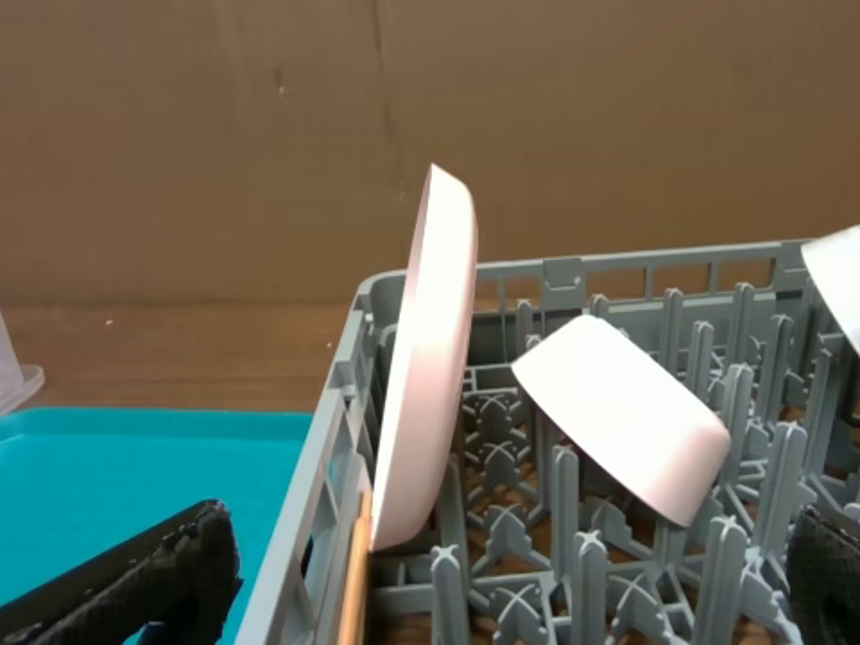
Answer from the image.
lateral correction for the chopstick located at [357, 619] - left
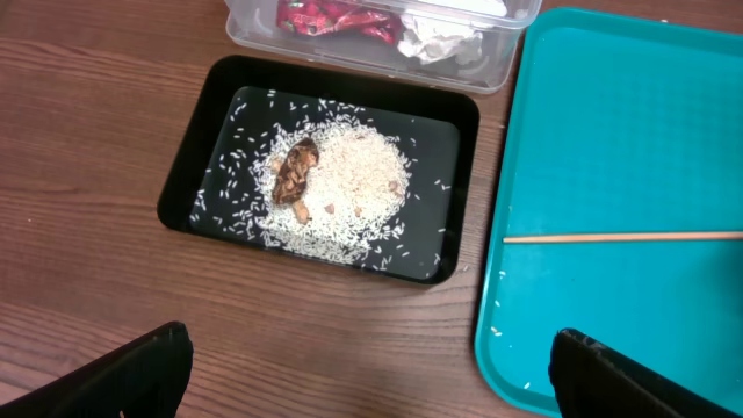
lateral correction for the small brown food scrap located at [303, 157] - left
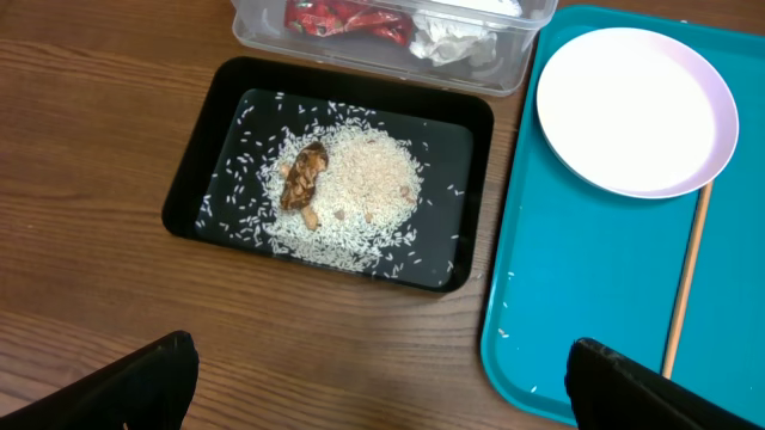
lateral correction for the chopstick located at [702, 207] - right
